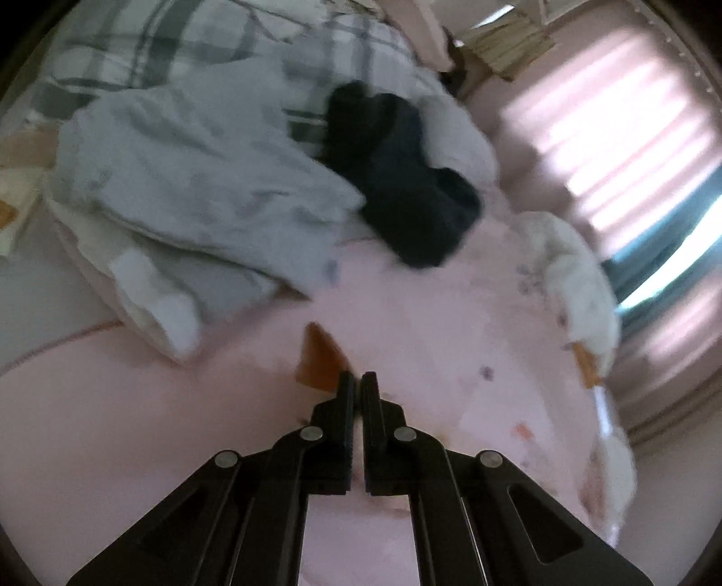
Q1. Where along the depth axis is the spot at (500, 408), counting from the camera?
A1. ~324 mm

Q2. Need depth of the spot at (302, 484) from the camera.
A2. ~62 mm

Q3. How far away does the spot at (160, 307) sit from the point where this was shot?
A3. ~108 mm

